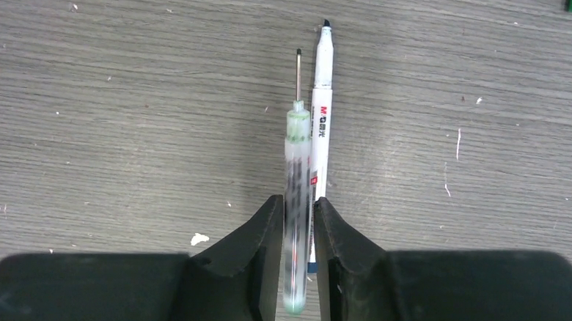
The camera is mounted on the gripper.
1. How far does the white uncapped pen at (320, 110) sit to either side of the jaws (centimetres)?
For the white uncapped pen at (320, 110): 1.2 centimetres to the right.
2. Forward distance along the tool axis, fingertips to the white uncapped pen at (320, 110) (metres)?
About 0.039 metres, forward only.
